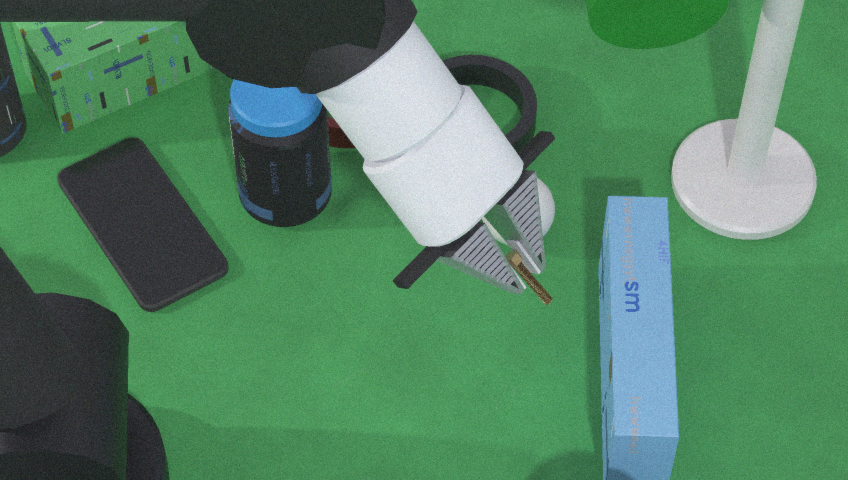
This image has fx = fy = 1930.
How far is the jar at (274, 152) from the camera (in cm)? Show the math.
True size ≈ 6.7 cm
Edge pixels: (234, 155), (329, 149)
Size in pixels = √((329 − 234)² + (155 − 149)²) = 95 px
Depth = focal length × true size ÷ size in pixels = 1930 × 6.7 ÷ 95 = 136.1 cm
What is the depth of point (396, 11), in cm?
102.8
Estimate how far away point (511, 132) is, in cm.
143.5
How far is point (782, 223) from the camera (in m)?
1.401
